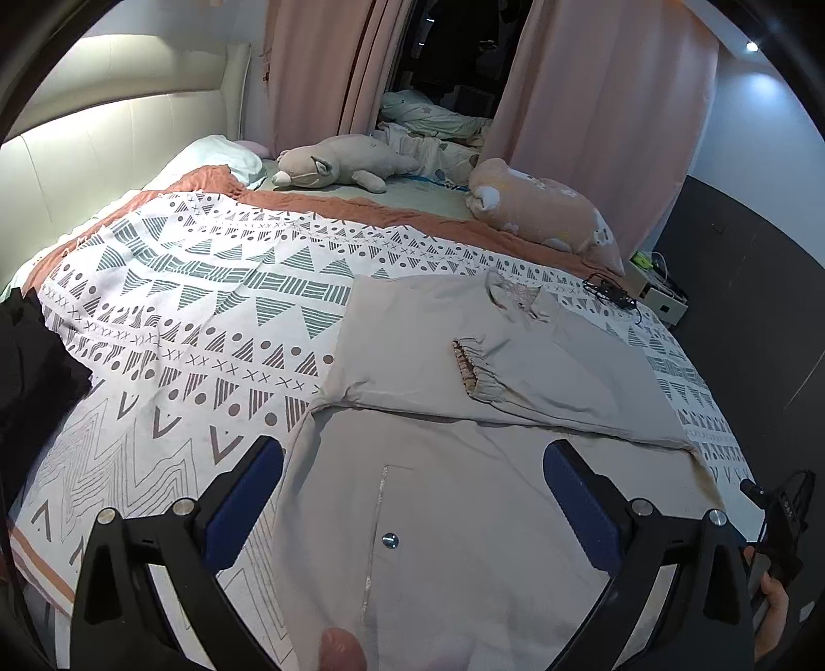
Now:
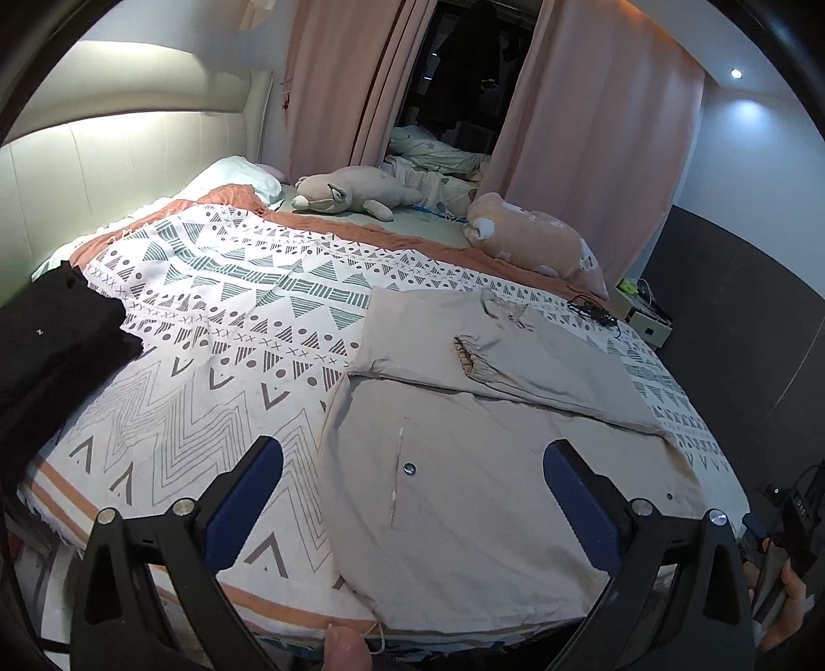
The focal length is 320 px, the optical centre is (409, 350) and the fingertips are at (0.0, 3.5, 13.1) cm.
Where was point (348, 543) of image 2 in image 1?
[311, 643]
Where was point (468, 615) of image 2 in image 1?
out of view
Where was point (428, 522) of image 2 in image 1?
[410, 611]
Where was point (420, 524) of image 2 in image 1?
[400, 615]
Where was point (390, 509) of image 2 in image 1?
[362, 600]
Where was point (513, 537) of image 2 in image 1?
[512, 615]
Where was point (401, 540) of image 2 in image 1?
[375, 637]
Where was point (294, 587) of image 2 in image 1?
out of view
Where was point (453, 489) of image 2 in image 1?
[444, 563]
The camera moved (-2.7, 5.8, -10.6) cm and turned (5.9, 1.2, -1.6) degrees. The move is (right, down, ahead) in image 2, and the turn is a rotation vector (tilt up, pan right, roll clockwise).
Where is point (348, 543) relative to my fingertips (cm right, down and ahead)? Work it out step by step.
Same point in image 1: (311, 643)
Lens distortion: too large to triangulate
Depth by eye ≈ 22.6 cm
Right of the camera ≈ -5.1 cm
Down from the camera ≈ 16.0 cm
Offset = (right, down, depth) − fingertips = (-5.1, 16.0, 22.6) − (0.0, 3.5, 13.1) = (-5.1, 12.5, 9.5) cm
If I closed now, would that point be between the fingertips? no
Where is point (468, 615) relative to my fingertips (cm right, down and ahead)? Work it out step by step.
Same point in image 1: out of view, so can't triangulate
Depth by eye ≈ 19.3 cm
Right of the camera ≈ 4.9 cm
Down from the camera ≈ 21.9 cm
Offset = (right, down, depth) − fingertips = (4.9, 21.9, 19.3) − (0.0, 3.5, 13.1) = (4.9, 18.4, 6.2) cm
If I closed now, would that point be between the fingertips? no
